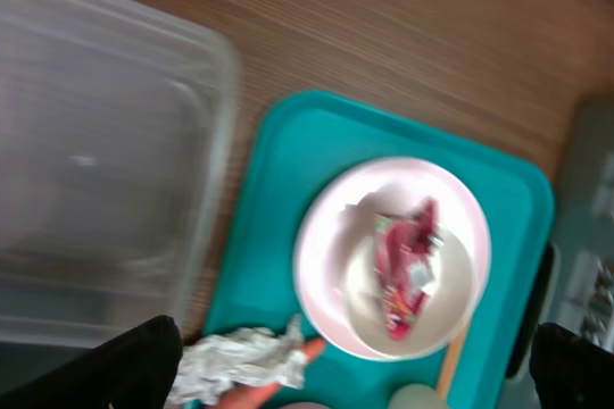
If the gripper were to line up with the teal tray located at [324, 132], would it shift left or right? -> left
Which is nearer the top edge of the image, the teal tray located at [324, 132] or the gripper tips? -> the teal tray located at [324, 132]
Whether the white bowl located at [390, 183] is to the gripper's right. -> yes
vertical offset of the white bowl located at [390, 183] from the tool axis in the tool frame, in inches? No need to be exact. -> 2 inches down
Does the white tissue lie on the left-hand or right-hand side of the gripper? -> left
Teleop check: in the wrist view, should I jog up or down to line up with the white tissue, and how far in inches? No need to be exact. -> 7 inches down
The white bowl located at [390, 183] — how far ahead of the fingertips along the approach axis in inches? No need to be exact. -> 9 inches
